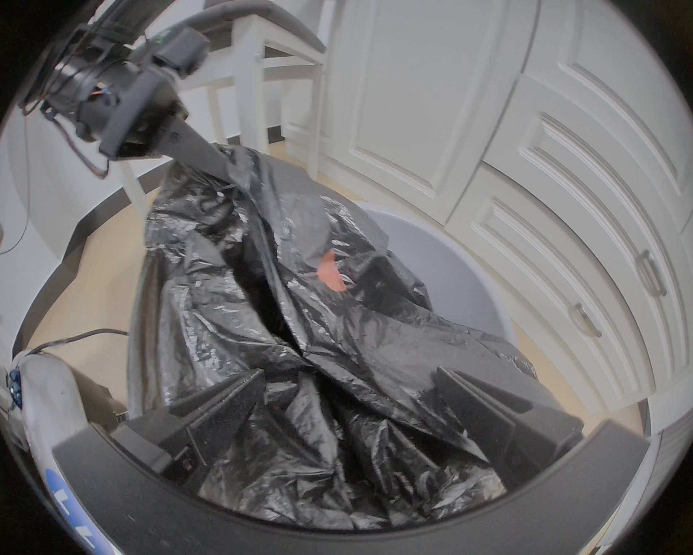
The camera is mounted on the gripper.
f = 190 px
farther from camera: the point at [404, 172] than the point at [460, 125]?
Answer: Yes.
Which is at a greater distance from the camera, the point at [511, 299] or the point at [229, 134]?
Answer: The point at [229, 134] is further.
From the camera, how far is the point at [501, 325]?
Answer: Somewhere near 10.4 cm.
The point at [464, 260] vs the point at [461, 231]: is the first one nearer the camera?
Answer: Yes.
